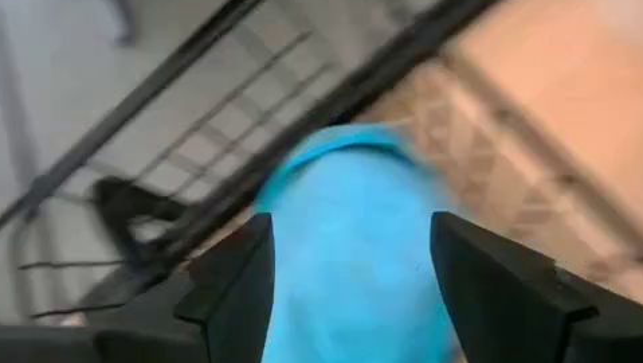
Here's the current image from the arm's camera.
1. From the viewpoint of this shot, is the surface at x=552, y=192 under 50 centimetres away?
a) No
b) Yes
b
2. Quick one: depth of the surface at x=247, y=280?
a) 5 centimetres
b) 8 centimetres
b
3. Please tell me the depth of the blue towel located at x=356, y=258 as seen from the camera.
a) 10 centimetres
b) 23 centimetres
b
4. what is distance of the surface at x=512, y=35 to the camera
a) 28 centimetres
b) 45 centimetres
a
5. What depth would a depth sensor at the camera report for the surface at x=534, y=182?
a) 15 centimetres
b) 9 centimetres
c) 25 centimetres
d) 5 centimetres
c
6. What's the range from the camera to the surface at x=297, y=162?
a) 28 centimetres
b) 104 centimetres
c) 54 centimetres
a
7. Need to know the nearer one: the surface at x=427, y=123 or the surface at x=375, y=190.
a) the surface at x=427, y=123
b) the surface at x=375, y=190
b
